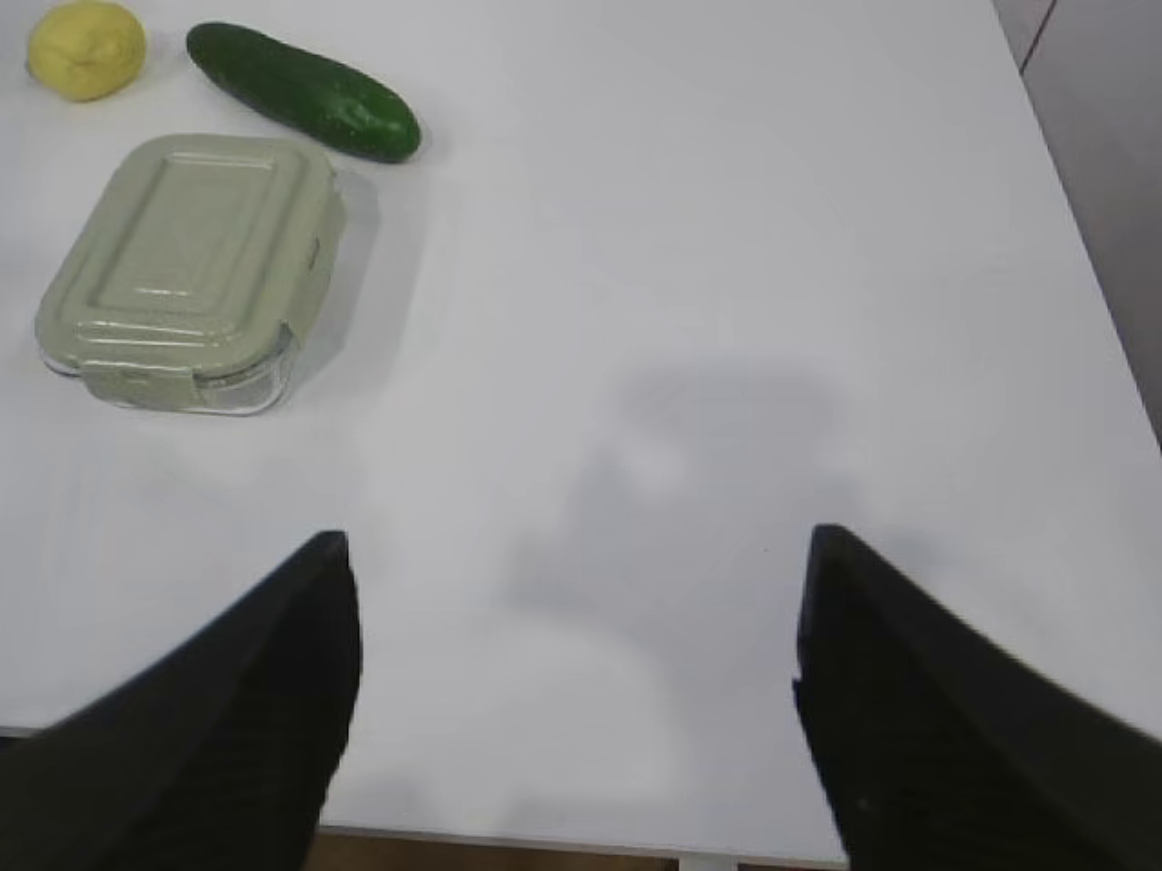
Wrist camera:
The lunch box is approximately 111 millimeters in width.
From where the picture was taken, the lunch box is about 382 millimeters away.
